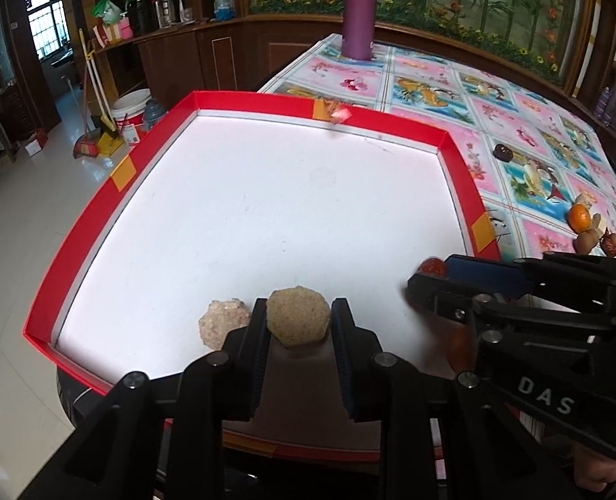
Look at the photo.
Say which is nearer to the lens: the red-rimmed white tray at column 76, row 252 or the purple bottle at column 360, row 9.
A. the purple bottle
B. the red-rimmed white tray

B. the red-rimmed white tray

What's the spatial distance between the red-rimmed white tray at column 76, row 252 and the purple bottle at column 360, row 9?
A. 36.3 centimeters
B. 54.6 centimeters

B. 54.6 centimeters

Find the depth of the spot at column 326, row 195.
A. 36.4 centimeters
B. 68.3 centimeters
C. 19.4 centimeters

C. 19.4 centimeters

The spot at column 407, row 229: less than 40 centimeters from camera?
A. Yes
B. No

A. Yes

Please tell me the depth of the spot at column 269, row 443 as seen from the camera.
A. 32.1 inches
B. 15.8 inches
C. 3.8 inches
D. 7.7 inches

C. 3.8 inches

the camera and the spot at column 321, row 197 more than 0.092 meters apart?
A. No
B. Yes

B. Yes

